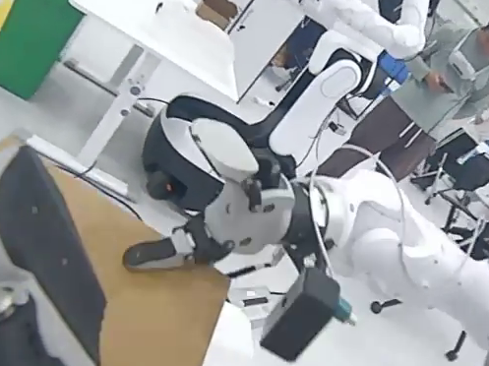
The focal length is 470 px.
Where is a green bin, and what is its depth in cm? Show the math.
Location: (40, 22)
Edge pixels: (7, 14), (67, 40)
Span in pixels = sqrt((67 - 7)^2 + (40 - 14)^2) = 65 px
Physical span: about 22.4 cm
Distance from the camera = focal length * physical span / span in pixels = 470 * 22.4 / 65 = 162.0 cm
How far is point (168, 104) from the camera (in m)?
2.04
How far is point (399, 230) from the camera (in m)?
0.48
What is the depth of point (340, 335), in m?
2.08
